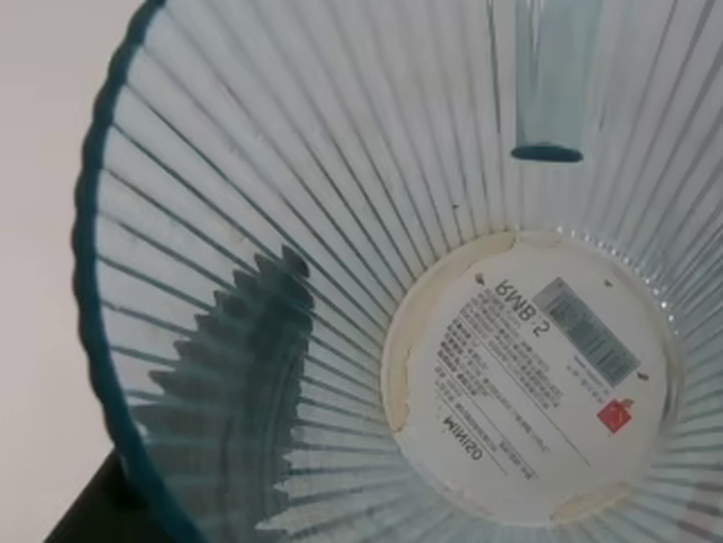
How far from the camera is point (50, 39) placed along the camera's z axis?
371 millimetres

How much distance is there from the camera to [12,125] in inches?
14.51

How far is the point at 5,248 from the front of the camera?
0.363 metres

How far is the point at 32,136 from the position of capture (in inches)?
14.47

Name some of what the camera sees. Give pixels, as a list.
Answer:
- cup [314,188]

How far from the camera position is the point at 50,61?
0.370 metres

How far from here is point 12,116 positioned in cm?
36.9
